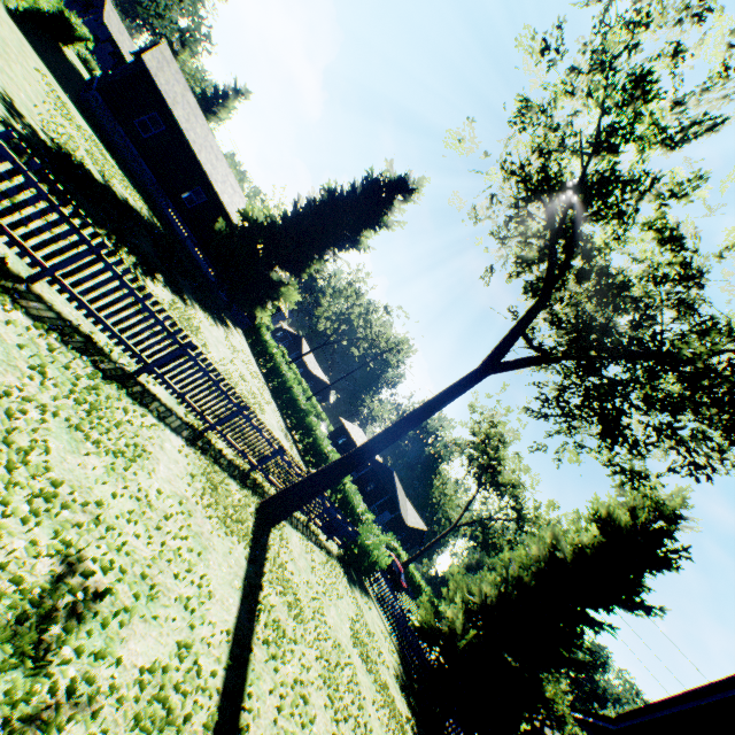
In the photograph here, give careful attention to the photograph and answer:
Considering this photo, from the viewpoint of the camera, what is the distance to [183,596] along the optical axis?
521 cm

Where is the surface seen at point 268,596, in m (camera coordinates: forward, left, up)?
(7.87, 2.13, -4.90)

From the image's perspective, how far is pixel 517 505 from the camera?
38562mm

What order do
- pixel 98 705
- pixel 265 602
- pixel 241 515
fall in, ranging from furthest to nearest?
pixel 241 515, pixel 265 602, pixel 98 705

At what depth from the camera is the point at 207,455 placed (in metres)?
9.15

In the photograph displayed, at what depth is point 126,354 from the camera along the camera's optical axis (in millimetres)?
8172

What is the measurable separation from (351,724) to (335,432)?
181 ft

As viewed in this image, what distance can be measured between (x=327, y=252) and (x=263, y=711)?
29.8 metres

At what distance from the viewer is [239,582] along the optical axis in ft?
23.4

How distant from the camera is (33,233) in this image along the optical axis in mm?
5871

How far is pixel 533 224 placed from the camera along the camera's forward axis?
17.4 metres

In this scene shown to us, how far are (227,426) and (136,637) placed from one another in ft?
20.8

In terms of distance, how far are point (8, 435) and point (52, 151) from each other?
11982 millimetres

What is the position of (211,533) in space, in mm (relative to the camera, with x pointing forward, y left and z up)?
(7191, 3045, -3247)

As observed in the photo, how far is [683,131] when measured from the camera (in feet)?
33.9

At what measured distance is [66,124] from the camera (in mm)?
15172

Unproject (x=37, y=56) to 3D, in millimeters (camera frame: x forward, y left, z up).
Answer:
(17484, 15709, 14780)

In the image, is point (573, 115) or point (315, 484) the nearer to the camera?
point (315, 484)

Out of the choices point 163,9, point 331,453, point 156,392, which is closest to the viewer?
point 156,392

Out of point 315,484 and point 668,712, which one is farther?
point 315,484

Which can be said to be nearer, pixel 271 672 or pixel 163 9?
pixel 271 672

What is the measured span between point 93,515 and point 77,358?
297 centimetres

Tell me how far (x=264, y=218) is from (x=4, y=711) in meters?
31.7
